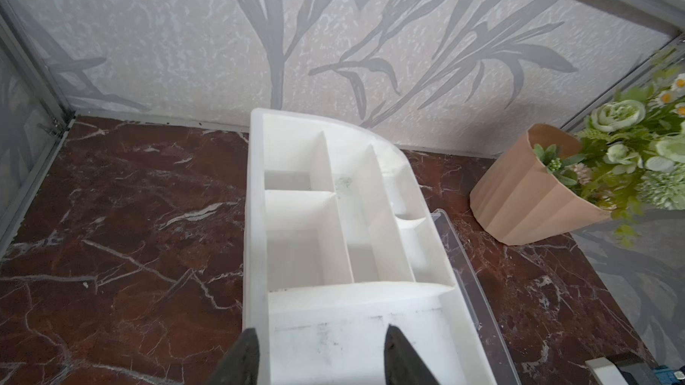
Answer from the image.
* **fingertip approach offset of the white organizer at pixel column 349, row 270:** 6.1 centimeters
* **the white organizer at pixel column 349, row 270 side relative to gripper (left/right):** right
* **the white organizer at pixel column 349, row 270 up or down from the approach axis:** down
